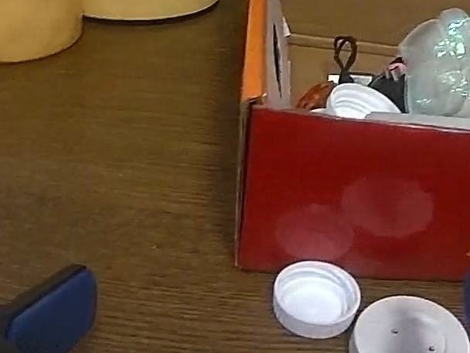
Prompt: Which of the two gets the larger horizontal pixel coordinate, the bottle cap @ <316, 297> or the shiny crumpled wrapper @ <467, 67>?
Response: The shiny crumpled wrapper

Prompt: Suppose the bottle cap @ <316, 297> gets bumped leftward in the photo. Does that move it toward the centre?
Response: Yes

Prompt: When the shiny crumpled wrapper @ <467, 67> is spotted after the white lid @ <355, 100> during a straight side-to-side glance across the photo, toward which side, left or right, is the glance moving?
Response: Right

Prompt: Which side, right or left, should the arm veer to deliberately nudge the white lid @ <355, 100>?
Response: Right

